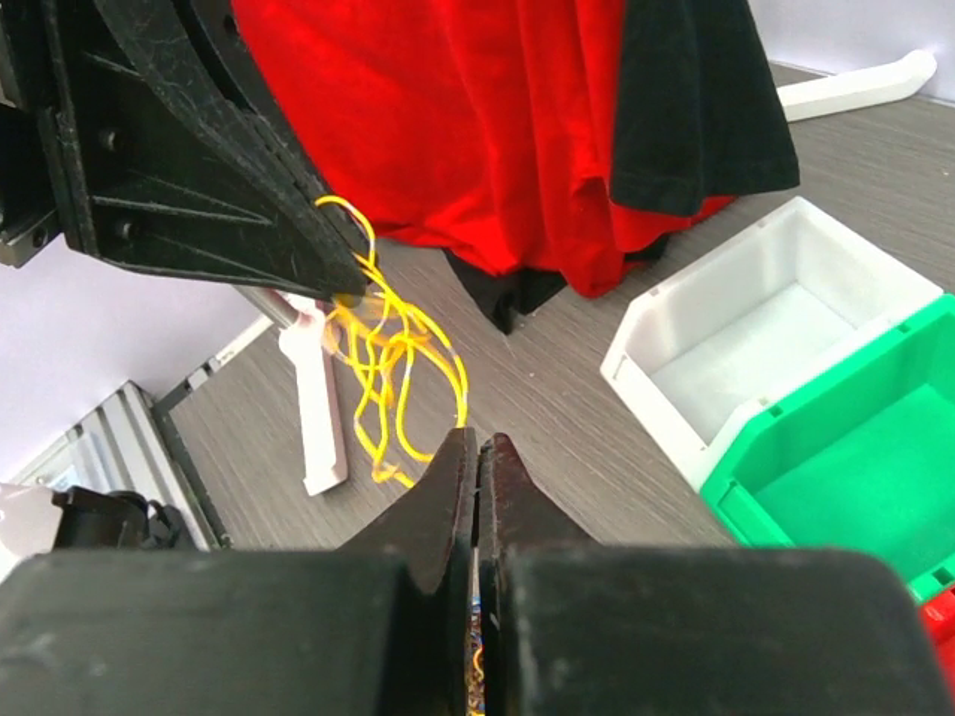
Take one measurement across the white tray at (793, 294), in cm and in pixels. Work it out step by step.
True span ~ 18.5 cm
Edge pixels: (637, 417), (861, 238)
Span in pixels = sqrt((861 - 637)**2 + (417 - 238)**2) = 287 px
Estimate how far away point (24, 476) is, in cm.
71.3
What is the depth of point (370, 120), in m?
0.541
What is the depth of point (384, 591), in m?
0.037
